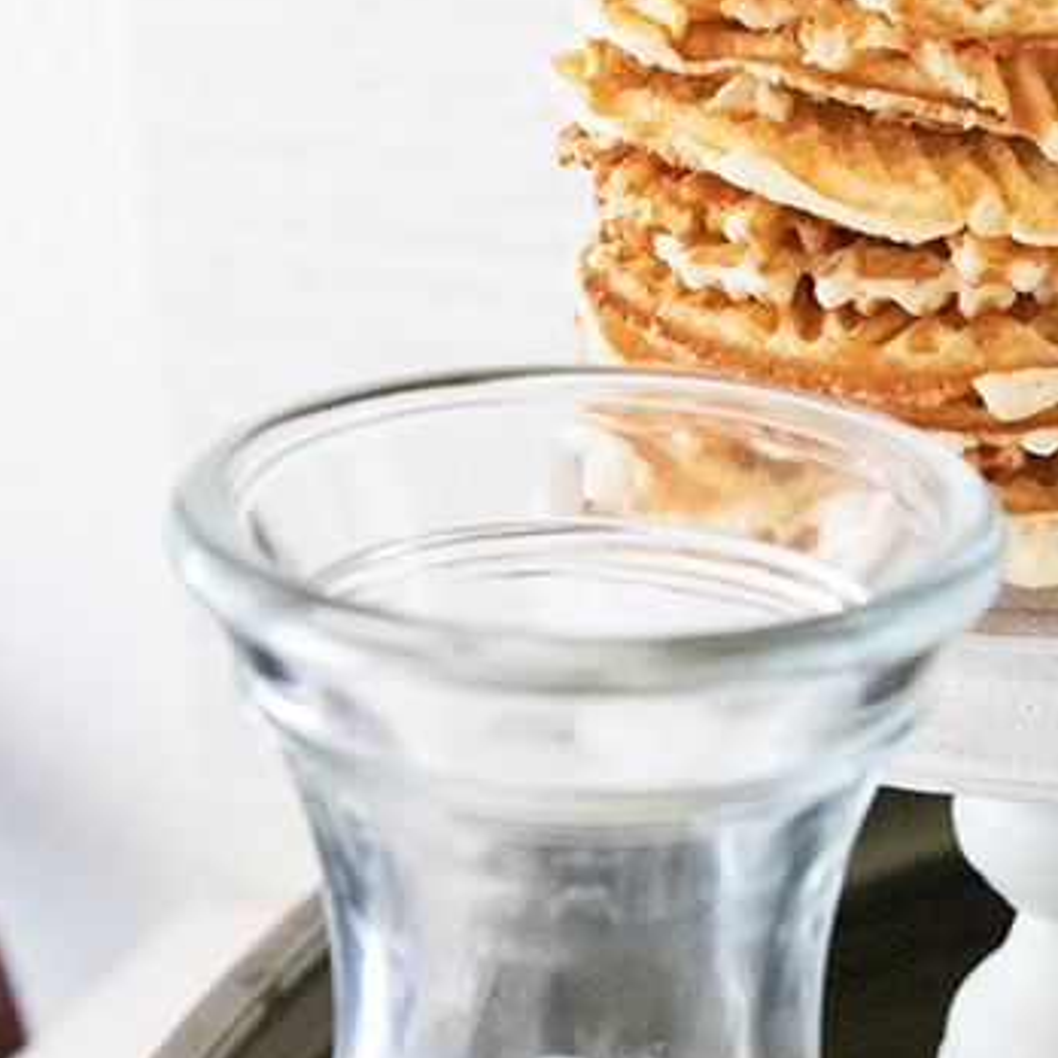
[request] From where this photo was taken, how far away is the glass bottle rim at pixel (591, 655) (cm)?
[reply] Roughly 43.1 centimeters.
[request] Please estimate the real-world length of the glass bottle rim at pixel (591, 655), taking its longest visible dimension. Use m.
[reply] Estimated 0.089 meters.
